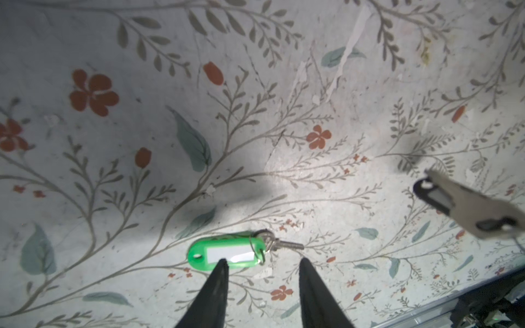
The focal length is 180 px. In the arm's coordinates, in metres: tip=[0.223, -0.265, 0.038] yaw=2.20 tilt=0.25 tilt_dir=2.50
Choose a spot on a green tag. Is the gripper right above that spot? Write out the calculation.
Green tag: at (234, 247)
Spot straight below the gripper: (251, 234)
Gap right in the picture ≈ -0.011 m
Gap up in the picture ≈ -0.007 m
Picture right, in the arm's axes = (cos(yaw), sin(yaw)) = (cos(2.20), sin(2.20)) = (-0.589, 0.808)
Picture up, in the arm's axes = (-sin(yaw), cos(yaw)) = (-0.808, -0.589)
Move = gap right × picture right + gap up × picture up = -0.011 × (-0.589, 0.808) + (-0.007) × (-0.808, -0.589) = (0.012, -0.005) m
New position = tip + move = (0.223, -0.265) + (0.012, -0.005) = (0.235, -0.270) m
Length of the move = √(0.012² + (-0.005)²) = 0.013 m
Lined up (within 0.02 m)? 0.013 < 0.02, so yes
